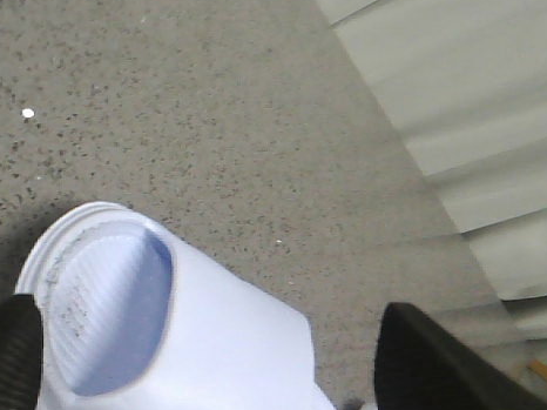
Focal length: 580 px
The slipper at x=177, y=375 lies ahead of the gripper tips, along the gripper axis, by 0.064 m.
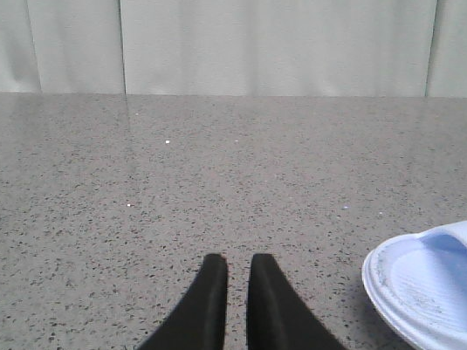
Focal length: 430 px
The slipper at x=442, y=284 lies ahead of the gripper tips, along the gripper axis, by 0.083 m.
